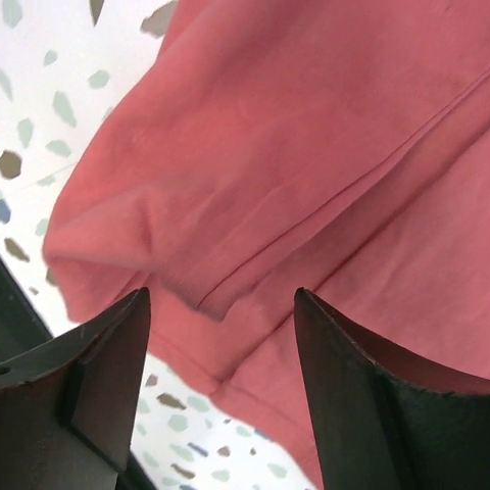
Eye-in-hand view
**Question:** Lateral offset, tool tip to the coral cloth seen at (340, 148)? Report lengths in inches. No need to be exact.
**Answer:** The lateral offset of the coral cloth seen at (340, 148) from the gripper fingertips is 2 inches to the right.

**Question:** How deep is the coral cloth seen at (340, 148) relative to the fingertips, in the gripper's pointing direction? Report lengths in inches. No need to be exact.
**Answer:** Measured along the approach axis, the fingertips are short of the coral cloth seen at (340, 148) by 2 inches.

